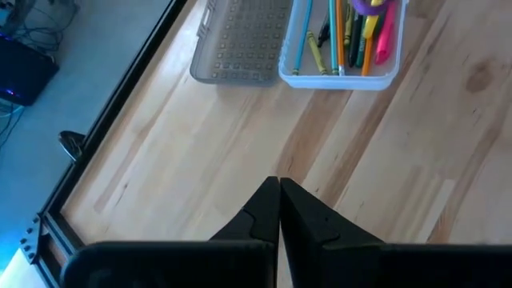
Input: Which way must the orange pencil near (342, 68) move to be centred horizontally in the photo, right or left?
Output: left
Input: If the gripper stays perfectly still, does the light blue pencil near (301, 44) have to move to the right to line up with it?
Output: no
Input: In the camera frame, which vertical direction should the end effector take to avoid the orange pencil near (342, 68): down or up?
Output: down
